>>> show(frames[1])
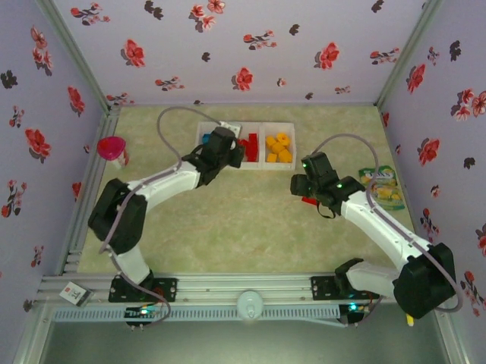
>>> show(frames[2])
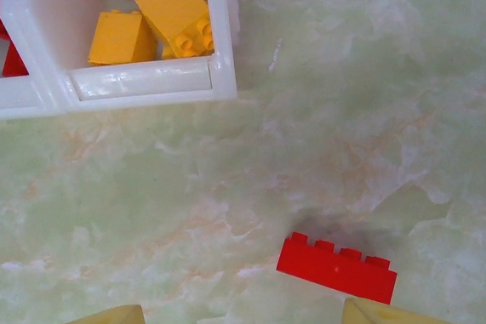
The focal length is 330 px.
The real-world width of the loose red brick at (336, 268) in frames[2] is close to 25 millimeters.
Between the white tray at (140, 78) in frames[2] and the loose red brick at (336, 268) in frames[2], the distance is 166 millimeters.
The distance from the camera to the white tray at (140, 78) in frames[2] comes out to 210 millimeters.
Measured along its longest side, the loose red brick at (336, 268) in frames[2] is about 64 millimeters.
